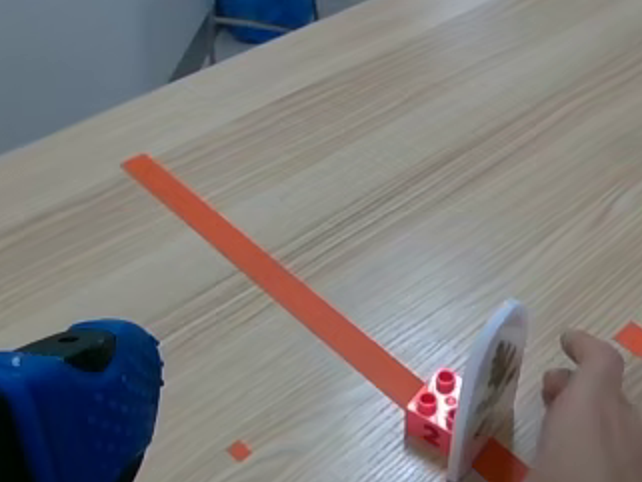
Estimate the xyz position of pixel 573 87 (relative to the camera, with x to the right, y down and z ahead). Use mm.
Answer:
(194, -119, 602)

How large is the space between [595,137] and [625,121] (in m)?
0.034

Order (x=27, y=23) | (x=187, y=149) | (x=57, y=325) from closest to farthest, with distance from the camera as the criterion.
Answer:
(x=57, y=325) < (x=187, y=149) < (x=27, y=23)

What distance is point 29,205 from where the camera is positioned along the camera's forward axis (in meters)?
0.523

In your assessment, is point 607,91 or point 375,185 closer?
point 375,185

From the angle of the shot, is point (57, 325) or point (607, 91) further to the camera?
point (607, 91)

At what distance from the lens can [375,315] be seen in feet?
1.430

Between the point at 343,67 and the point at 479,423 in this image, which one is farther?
the point at 343,67

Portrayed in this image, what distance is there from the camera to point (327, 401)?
0.394 m

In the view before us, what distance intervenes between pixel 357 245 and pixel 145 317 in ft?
0.423

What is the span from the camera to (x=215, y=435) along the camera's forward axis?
383mm

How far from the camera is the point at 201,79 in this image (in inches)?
24.67

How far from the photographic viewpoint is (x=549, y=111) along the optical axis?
57.7cm

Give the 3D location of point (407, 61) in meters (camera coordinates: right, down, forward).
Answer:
(0.070, -0.142, 0.637)

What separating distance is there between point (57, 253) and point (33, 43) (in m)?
0.966

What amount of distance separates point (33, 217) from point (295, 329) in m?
0.193

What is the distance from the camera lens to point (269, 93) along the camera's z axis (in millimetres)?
609

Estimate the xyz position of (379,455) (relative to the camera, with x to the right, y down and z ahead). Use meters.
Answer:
(0.028, 0.102, 0.368)

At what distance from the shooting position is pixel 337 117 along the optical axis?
583 mm

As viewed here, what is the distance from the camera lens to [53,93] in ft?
4.649

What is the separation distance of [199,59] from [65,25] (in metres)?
0.587

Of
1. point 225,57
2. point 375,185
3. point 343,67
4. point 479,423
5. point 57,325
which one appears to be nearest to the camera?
point 479,423

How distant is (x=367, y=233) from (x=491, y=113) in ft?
0.523
